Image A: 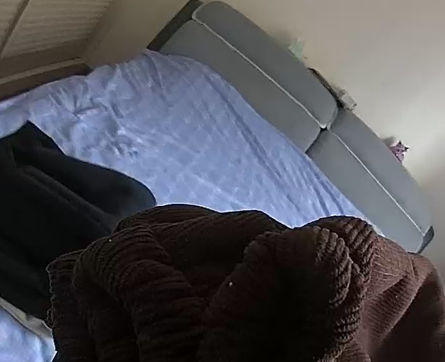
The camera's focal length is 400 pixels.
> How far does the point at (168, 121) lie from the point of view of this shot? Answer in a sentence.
The point at (168, 121) sits 1.32 m from the camera.
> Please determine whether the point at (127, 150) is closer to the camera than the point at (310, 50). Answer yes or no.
Yes.
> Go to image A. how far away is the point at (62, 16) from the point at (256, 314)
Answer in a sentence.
Measured point to point, the point at (256, 314) and the point at (62, 16) are 2.11 m apart.
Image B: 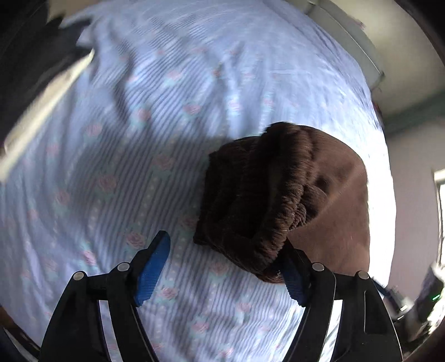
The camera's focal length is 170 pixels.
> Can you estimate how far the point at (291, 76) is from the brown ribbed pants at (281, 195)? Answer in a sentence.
The vector from the brown ribbed pants at (281, 195) to the point at (291, 76) has a length of 0.36 m.
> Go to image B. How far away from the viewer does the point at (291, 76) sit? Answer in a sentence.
Relative to the camera, the point at (291, 76) sits at a depth of 0.31 m.
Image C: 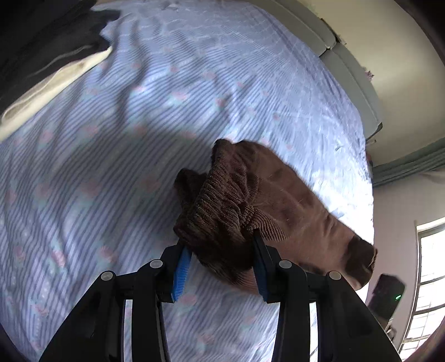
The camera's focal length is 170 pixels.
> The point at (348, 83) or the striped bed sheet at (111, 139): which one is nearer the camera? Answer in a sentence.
Between the point at (348, 83) and the striped bed sheet at (111, 139), the one closer to the camera is the striped bed sheet at (111, 139).
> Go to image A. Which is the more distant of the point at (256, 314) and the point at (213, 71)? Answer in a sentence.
Of the point at (256, 314) and the point at (213, 71), the one sitting further away is the point at (213, 71).
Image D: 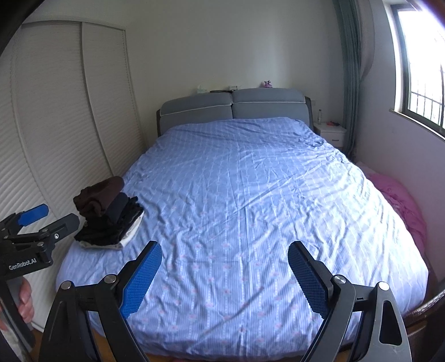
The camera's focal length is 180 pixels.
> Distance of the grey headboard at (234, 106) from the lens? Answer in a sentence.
The grey headboard at (234, 106) is at a depth of 1.94 m.
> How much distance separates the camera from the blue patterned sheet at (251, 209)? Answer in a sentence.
From where the picture was taken, the blue patterned sheet at (251, 209) is about 0.75 m away.
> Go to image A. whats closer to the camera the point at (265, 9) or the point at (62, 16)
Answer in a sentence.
Between the point at (265, 9) and the point at (62, 16), the one closer to the camera is the point at (62, 16).
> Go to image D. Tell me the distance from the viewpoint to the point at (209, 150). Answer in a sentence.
The point at (209, 150) has a depth from the camera of 1.37 m.
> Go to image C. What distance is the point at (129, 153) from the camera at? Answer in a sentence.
From where the picture was taken, the point at (129, 153) is about 0.17 m away.
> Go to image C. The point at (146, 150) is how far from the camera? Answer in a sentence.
The depth of the point at (146, 150) is 0.18 m.
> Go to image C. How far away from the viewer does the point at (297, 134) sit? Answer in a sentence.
Seen from the camera, the point at (297, 134) lies at a depth of 0.35 m.
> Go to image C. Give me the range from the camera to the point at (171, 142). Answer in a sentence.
The range from the camera to the point at (171, 142) is 0.20 m.
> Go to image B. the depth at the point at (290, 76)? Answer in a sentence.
The camera depth at the point at (290, 76) is 0.31 m.
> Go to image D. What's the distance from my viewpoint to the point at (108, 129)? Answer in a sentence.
The camera is separated from the point at (108, 129) by 1.71 m.
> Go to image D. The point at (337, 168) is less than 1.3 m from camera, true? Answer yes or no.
Yes.
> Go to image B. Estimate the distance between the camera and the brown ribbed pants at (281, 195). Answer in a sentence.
The image puts the brown ribbed pants at (281, 195) at a depth of 0.10 m.
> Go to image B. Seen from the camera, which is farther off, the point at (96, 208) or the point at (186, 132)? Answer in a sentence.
Checking the point at (96, 208) against the point at (186, 132), the farther from the camera turns out to be the point at (186, 132).
